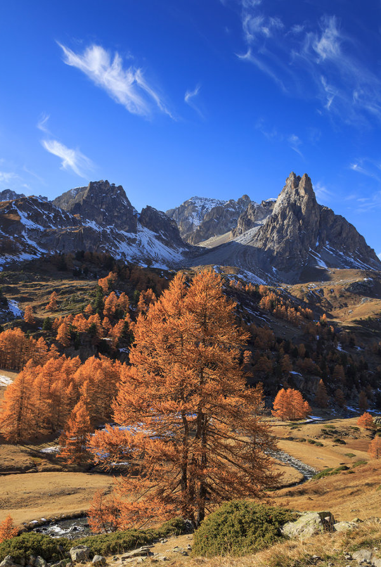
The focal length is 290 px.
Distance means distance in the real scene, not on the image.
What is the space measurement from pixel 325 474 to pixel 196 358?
37037 mm

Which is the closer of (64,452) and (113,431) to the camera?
(113,431)

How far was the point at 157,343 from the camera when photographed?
545 inches

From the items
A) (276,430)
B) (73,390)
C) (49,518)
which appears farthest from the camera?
(276,430)

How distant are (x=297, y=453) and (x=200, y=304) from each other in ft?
170

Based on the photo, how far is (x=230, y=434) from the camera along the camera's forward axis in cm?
1343

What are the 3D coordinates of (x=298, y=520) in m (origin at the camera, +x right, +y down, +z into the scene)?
(3.25, 7.17, 8.60)

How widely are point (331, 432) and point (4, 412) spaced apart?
70286 mm

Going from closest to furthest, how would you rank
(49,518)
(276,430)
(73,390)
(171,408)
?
1. (171,408)
2. (49,518)
3. (73,390)
4. (276,430)

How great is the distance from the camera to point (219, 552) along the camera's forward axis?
7.77 meters

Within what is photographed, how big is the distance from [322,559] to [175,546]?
21.8ft

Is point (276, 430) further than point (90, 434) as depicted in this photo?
Yes

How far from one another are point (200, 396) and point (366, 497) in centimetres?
1668

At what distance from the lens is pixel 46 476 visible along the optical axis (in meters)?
35.0

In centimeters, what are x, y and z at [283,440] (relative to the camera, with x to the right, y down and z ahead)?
(2017, 3443, 6237)

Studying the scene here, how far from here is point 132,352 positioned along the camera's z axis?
14408 mm

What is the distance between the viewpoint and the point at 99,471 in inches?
1583

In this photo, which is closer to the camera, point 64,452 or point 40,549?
point 40,549

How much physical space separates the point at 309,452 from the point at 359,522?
54.6 m

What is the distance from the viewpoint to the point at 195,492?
12455 mm

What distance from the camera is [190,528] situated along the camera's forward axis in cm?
1312

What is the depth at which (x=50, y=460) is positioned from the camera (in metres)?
39.5

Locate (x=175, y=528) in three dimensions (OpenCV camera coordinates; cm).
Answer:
(-69, 1128, 1312)
